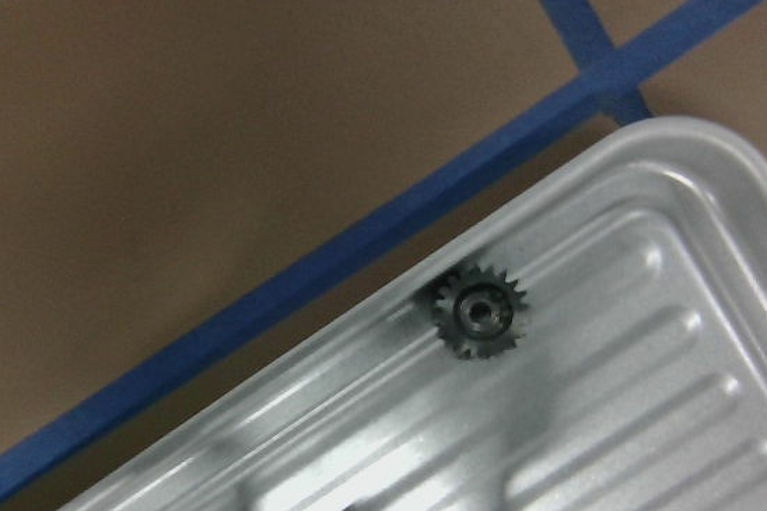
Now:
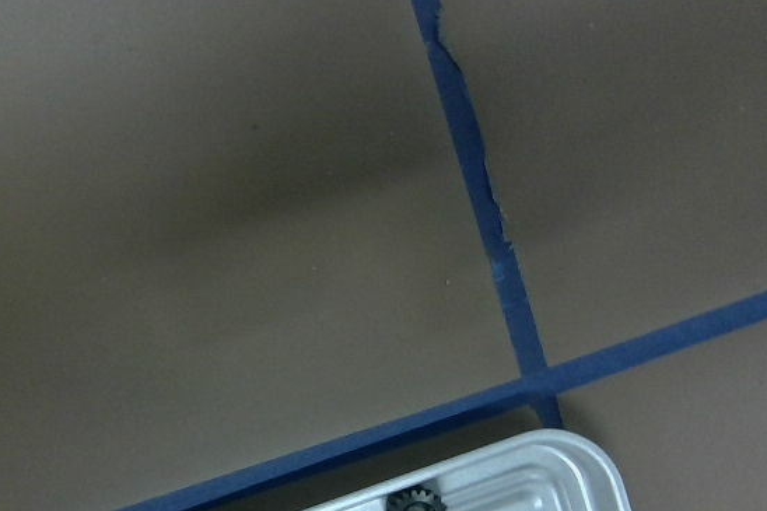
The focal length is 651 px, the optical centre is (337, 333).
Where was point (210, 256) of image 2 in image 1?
[81, 19]
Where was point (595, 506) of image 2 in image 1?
[738, 228]
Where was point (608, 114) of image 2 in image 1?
out of view
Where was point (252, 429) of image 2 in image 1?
[213, 254]
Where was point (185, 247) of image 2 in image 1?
[41, 15]
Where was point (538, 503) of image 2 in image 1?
[651, 252]
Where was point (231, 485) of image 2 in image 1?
[207, 341]
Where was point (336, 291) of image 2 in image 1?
[275, 19]
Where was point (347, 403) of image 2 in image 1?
[337, 181]
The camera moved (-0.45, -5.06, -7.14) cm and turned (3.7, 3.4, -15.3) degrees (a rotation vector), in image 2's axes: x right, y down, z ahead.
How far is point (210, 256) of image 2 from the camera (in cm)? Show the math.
Same point in image 1: (81, 19)
Lens distortion: small
Corrected for the turn = (81, 19) rotated by (-3.7, -3.4, 15.3) degrees = (131, 3)
Disparity in y = 3 - 256 = -253 px
Pixels from centre = 3 - 333 = -330 px
Depth = (focal length * move down - pixels from centre * move ahead) / disparity = (651 * (-5.06) - (-330) * (-7.14)) / (-253) = (-3294.06 - 2356.2) / (-253) = -5650.26 / (-253) = 22.3 cm
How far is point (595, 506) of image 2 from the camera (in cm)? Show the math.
Same point in image 1: (738, 228)
Lens distortion: small
Corrected for the turn = (738, 228) rotated by (-3.7, -3.4, 15.3) degrees = (693, 373)
Disparity in y = 373 - 506 = -133 px
Pixels from centre = 373 - 333 = 40 px
Depth = (focal length * move down - pixels from centre * move ahead) / disparity = (651 * (-5.06) - 40 * (-7.14)) / (-133) = (-3294.06 - (-285.6)) / (-133) = -3008.46 / (-133) = 22.6 cm
